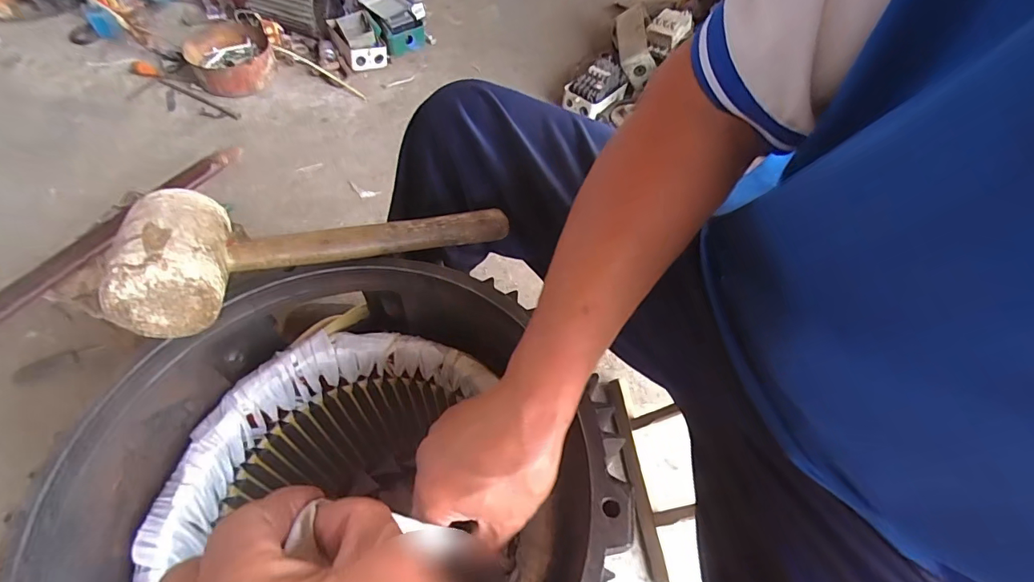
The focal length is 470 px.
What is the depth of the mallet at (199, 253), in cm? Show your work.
Edges: (126, 212), (503, 236)
True size ≈ 30.2 cm
Size in pixels = √((503 − 126)² + (236 − 212)²) = 378 px
Depth = focal length × true size ÷ size in pixels = 470 × 30.2 ÷ 378 = 37.6 cm
